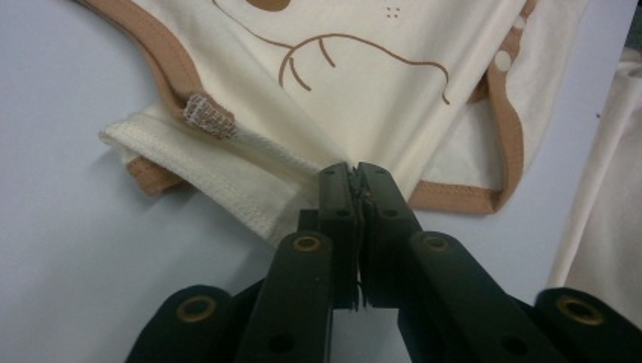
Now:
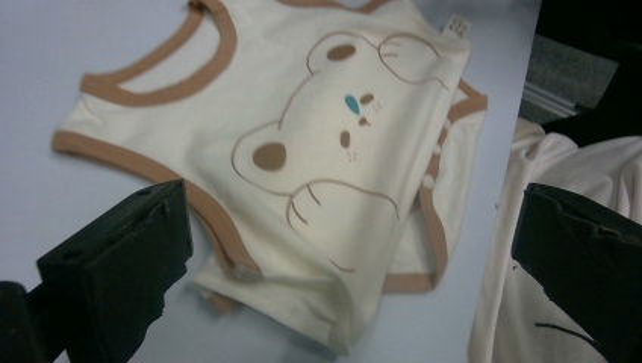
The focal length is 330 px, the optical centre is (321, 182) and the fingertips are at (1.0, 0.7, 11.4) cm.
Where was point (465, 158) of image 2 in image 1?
[559, 40]
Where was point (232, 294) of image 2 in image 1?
[169, 162]
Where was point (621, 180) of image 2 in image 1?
out of view
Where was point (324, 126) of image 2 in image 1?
out of view
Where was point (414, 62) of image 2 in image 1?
out of view
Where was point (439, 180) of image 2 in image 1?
[518, 65]
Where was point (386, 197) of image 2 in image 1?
[438, 65]
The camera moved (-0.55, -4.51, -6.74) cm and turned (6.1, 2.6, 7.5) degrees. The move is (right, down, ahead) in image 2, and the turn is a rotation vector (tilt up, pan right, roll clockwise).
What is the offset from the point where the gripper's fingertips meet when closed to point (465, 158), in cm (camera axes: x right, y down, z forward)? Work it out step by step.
Match in image 1: (559, 40)
Lens distortion: small
With the camera's turn undone = (559, 40) rotated by (-6.1, -2.6, -7.5) degrees = (511, 57)
Shift in y = 57 - 158 = -101 px
Pixels from centre = 57 - 182 = -125 px
Depth = (focal length * move down - pixels from centre * move ahead) / shift = (330 * (-4.51) - (-125) * (-6.74)) / (-101) = (-1488.3 - 842.5) / (-101) = -2330.8 / (-101) = 23.1 cm
Right of the camera = (x - centre x) * depth / focal length = (465 - 321) * 23.1 / 330 = 10.1 cm
Down from the camera = (y - centre y) * depth / focal length = (158 - 182) * 23.1 / 330 = -1.7 cm
From the fingertips = (right, down, depth) - fingertips = (10.1, -1.7, 23.1) - (1.0, 0.7, 11.4) = (9.1, -2.4, 11.7) cm
Between the fingers? no
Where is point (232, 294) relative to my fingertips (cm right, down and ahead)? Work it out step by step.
Match in image 1: (169, 162)
Lens distortion: small
With the camera's turn undone = (169, 162) rotated by (-6.1, -2.6, -7.5) degrees = (151, 219)
Shift in x = 151 - 232 = -81 px
Pixels from centre = 151 - 321 = -170 px
Depth = (focal length * move right - pixels from centre * move ahead) / shift = (330 * (-0.55) - (-170) * (-6.74)) / (-81) = (-181.5 - 1145.8) / (-81) = -1327.3 / (-81) = 16.4 cm
Right of the camera = (x - centre x) * depth / focal length = (232 - 321) * 16.4 / 330 = -4.4 cm
Down from the camera = (y - centre y) * depth / focal length = (294 - 182) * 16.4 / 330 = 5.6 cm
From the fingertips = (right, down, depth) - fingertips = (-4.4, 5.6, 16.4) - (1.0, 0.7, 11.4) = (-5.4, 4.9, 5.0) cm
Between the fingers? no
